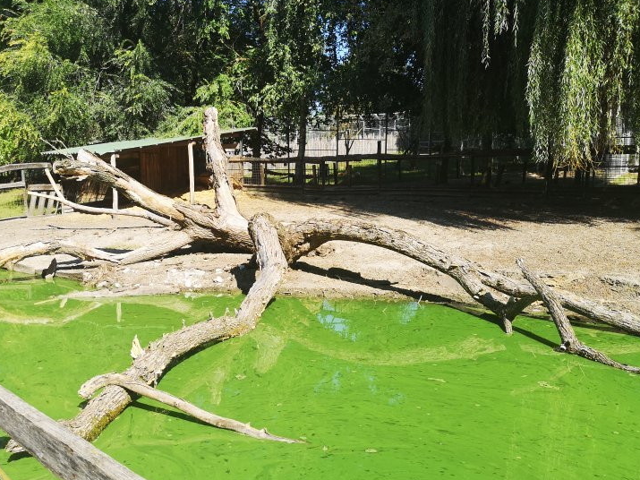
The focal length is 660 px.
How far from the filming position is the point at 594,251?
31.1 ft

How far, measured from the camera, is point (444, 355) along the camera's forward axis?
6.45m

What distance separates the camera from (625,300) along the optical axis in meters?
7.68

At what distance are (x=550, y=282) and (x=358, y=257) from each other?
295 cm

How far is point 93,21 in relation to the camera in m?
20.4

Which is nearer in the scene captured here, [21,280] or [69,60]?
[21,280]

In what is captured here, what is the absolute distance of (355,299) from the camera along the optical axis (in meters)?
8.60

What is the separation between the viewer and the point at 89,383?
5013mm

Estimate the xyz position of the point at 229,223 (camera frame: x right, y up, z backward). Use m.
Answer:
(-1.31, 0.24, -9.54)

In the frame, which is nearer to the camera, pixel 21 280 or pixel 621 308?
pixel 621 308

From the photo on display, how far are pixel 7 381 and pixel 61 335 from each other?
1575 mm

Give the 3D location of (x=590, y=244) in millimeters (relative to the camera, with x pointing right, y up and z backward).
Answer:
(3957, -77, -9808)

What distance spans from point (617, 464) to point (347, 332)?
3425 millimetres

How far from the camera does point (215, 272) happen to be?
9.31 m

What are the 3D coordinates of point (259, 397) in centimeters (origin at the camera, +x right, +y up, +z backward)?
(-50, -129, -536)

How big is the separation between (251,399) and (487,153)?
1088 cm

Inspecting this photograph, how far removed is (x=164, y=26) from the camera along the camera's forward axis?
21.0 meters

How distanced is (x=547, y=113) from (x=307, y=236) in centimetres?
392

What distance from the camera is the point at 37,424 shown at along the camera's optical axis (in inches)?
75.4

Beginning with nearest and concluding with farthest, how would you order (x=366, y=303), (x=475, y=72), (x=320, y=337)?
(x=320, y=337) < (x=366, y=303) < (x=475, y=72)

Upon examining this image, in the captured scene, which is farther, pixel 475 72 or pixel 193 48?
pixel 193 48

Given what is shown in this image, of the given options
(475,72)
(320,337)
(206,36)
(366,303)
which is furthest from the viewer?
(206,36)

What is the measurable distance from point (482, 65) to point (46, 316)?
338 inches
